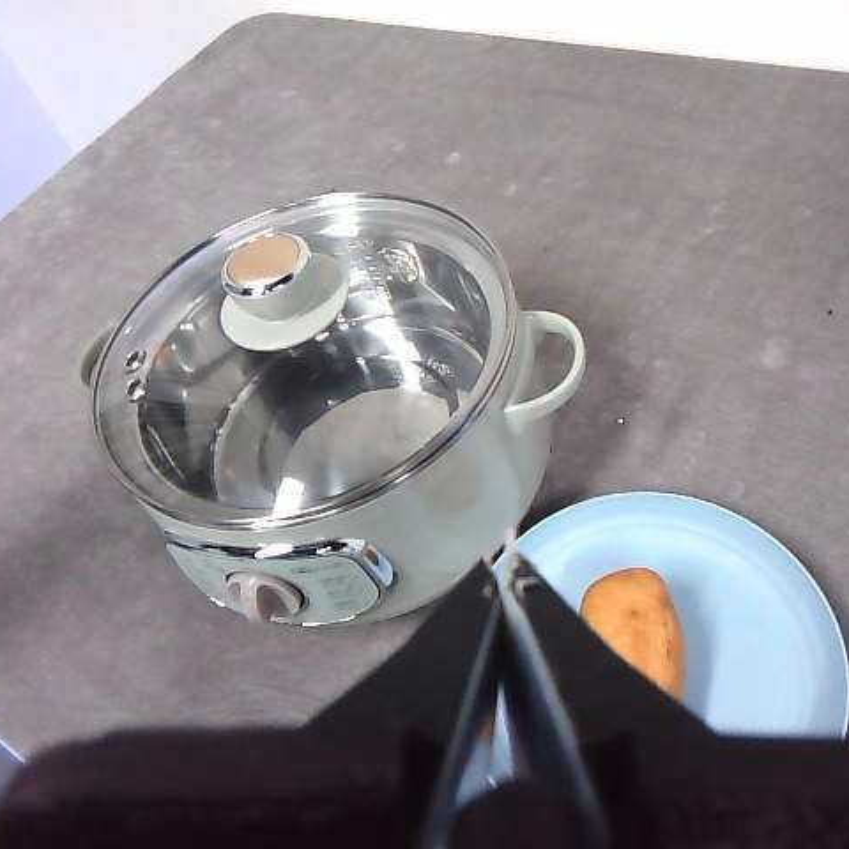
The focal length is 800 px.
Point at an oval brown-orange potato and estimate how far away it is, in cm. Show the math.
Location: (628, 609)
Edge pixels: (605, 577), (683, 668)
Size in pixels = sqrt((683 - 605)^2 + (668 - 577)^2) = 120 px
Real size ≈ 5.8 cm
Depth = focal length * real size / size in pixels = 800 * 5.8 / 120 = 38.7 cm
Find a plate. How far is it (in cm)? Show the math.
Location: (766, 655)
Edge pixels: (589, 500), (848, 723)
Size in pixels = sqrt((848 - 589)^2 + (723 - 500)^2) = 342 px
Real size ≈ 17.5 cm
Depth = focal length * real size / size in pixels = 800 * 17.5 / 342 = 40.9 cm
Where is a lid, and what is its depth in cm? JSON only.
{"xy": [271, 375], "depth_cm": 52.7}
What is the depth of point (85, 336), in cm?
69.0
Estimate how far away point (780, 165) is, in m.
0.66
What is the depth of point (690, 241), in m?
0.62
